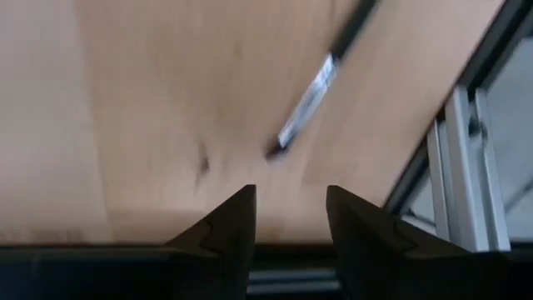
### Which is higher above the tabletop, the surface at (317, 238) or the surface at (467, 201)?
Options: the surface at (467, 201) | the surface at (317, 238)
the surface at (467, 201)

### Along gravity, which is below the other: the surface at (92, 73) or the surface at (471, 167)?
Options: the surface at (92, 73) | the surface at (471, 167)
the surface at (92, 73)

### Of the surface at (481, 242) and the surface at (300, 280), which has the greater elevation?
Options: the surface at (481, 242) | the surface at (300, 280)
the surface at (481, 242)

